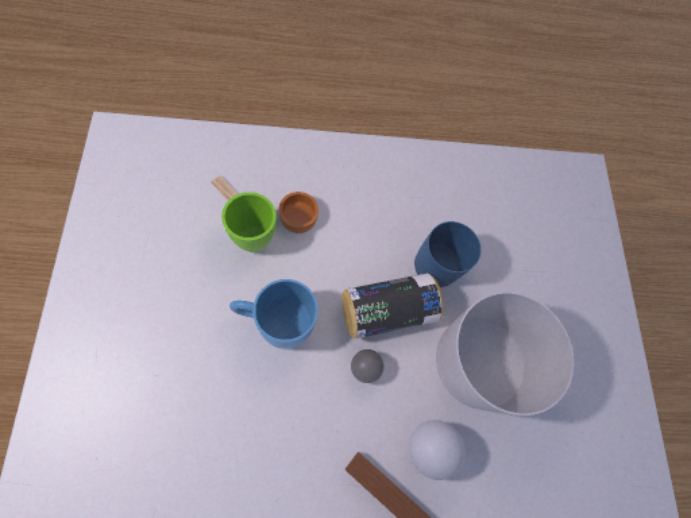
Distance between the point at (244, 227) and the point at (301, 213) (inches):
3.3
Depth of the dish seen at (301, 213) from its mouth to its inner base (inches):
0.8
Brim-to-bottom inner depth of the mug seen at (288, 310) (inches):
2.8
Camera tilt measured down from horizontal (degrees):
69
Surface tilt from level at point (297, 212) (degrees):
0
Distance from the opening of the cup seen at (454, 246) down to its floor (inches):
2.8
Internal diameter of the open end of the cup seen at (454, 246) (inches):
2.7
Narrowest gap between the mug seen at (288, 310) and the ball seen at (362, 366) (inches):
2.5
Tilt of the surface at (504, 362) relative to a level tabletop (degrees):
0
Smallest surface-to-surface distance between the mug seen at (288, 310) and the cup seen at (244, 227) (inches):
2.3
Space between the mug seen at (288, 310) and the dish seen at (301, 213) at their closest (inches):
3.7
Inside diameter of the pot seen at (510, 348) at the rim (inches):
5.4
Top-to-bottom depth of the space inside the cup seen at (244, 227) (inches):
2.9
